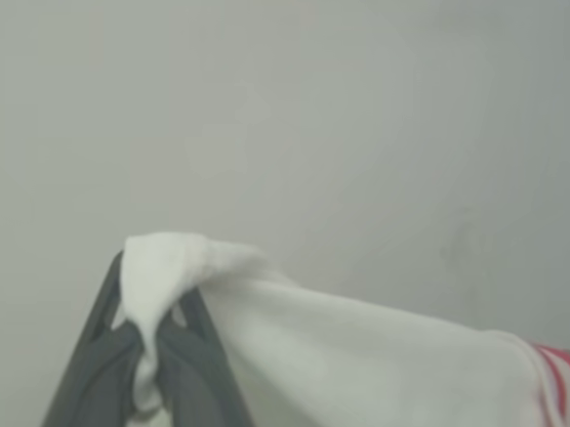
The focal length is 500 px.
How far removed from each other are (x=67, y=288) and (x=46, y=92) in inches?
7.90

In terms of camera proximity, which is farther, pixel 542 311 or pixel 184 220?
pixel 542 311

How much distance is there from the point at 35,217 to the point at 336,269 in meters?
0.39

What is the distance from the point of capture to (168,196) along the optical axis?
0.55m

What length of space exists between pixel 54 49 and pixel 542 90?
2.423 ft

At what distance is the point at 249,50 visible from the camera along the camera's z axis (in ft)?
1.95

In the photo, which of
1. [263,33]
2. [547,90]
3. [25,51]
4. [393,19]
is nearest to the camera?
[25,51]

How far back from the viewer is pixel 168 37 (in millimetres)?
538

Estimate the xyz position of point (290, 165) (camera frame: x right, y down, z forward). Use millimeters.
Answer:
(5, -59, 633)

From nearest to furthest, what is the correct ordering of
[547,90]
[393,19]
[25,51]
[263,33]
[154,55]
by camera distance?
[25,51] → [154,55] → [263,33] → [393,19] → [547,90]

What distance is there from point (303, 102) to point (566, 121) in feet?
1.64

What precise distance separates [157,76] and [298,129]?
0.621ft

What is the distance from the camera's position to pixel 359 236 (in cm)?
69.9

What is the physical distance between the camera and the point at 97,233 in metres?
0.50

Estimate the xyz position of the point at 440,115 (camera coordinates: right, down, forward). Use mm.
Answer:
(210, -137, 766)

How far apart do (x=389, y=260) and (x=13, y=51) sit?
1.758 feet

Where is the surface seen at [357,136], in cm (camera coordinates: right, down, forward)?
(8.9, -9.9, 68.7)

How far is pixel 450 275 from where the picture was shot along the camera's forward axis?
31.44 inches

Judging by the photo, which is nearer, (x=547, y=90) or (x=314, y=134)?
(x=314, y=134)

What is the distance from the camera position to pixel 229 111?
58.3 centimetres

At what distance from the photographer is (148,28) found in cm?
52.4

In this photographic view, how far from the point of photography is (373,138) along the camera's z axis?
702mm
